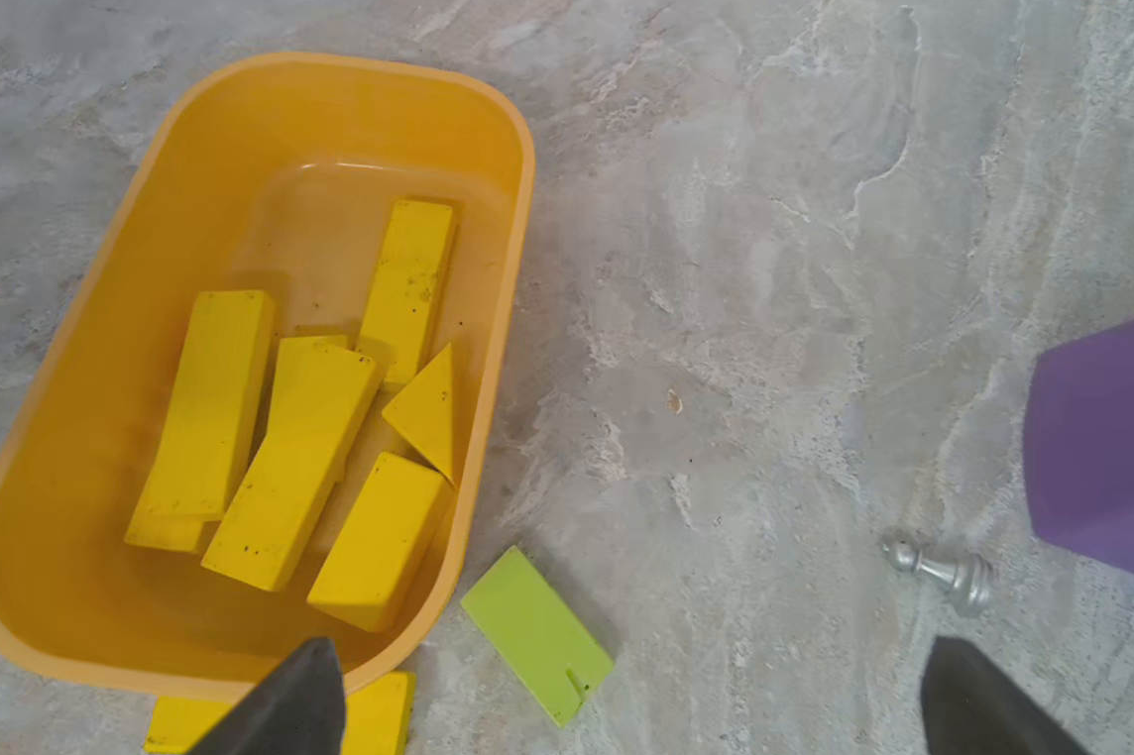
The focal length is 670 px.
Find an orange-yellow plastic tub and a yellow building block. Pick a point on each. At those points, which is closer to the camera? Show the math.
Orange-yellow plastic tub: at (286, 154), depth: about 35.2 cm
Yellow building block: at (398, 508), depth: about 26.7 cm
Comparison: 26.7 < 35.2
Answer: yellow building block
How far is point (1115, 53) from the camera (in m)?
0.442
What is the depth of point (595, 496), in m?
0.303
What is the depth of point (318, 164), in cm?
36.1
